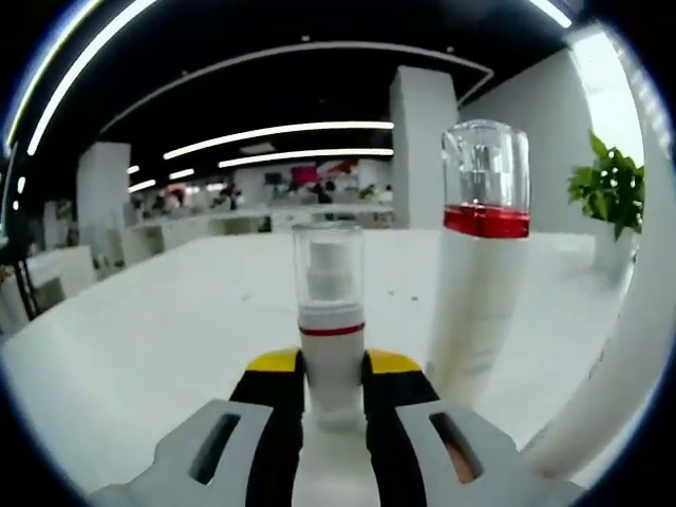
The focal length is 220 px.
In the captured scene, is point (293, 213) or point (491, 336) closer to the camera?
point (491, 336)

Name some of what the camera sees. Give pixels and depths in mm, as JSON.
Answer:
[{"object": "taller white bottle", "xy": [477, 264], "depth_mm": 80}, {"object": "small white pump bottle", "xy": [330, 306], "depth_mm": 90}]

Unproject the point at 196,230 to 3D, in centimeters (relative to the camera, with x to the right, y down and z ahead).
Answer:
(-161.5, -28.4, 223.0)

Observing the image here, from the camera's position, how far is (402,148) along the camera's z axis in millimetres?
2376

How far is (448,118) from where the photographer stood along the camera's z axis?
2.095 meters

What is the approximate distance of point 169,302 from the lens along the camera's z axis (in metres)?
0.276

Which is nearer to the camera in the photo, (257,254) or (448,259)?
(448,259)

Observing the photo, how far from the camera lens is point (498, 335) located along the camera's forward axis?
8.2 cm

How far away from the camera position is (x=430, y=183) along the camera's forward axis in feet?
7.502

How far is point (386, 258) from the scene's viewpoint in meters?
0.491

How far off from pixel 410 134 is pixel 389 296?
2.487 m

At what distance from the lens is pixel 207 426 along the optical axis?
0.140ft

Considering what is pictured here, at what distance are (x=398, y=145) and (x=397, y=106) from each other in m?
0.537

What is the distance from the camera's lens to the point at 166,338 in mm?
188

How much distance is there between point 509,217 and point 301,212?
2.228 metres

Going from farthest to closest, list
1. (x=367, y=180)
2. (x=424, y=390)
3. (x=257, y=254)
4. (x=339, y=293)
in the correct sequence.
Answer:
(x=367, y=180), (x=257, y=254), (x=339, y=293), (x=424, y=390)

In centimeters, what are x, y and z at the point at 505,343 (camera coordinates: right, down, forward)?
(16.8, 8.8, 16.4)

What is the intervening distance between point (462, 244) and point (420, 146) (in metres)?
2.614
